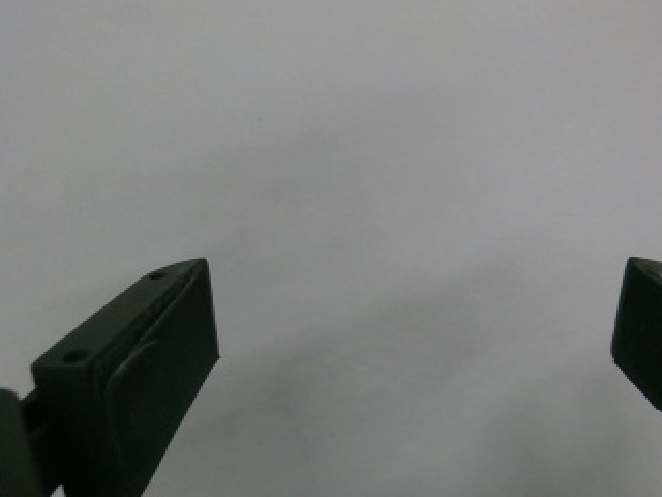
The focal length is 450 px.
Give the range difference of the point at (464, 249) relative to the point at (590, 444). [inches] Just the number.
1.0
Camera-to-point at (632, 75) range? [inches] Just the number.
7.1
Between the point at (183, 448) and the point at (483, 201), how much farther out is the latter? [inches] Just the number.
1.3
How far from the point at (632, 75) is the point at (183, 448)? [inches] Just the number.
8.6
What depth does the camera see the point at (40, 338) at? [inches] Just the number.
5.3
